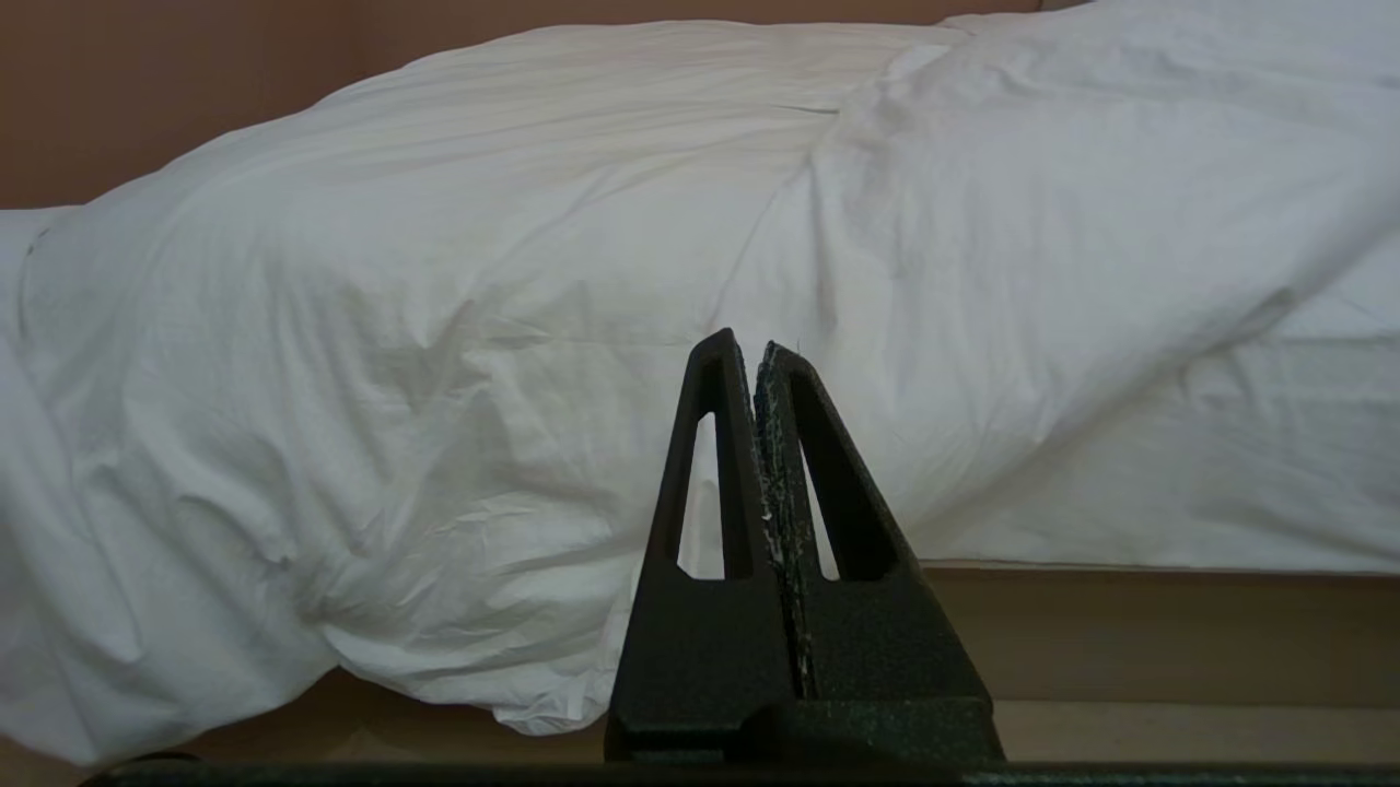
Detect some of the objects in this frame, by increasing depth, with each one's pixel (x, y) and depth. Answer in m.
- white duvet: [378, 380]; 0.533 m
- white bed sheet: [377, 380]; 0.533 m
- white bed sheet: [1279, 449]; 0.551 m

